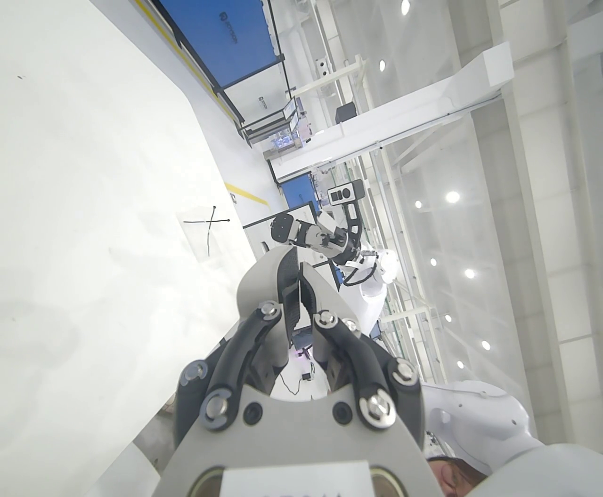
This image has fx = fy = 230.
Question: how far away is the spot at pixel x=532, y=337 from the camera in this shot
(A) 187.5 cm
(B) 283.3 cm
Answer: (B)

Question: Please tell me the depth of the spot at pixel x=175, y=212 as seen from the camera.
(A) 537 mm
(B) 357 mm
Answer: (B)

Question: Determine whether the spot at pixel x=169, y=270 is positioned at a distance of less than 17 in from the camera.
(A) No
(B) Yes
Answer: (B)

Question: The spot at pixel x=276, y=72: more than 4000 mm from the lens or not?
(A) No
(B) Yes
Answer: (A)

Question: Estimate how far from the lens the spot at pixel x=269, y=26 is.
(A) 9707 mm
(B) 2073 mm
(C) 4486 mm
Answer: (B)

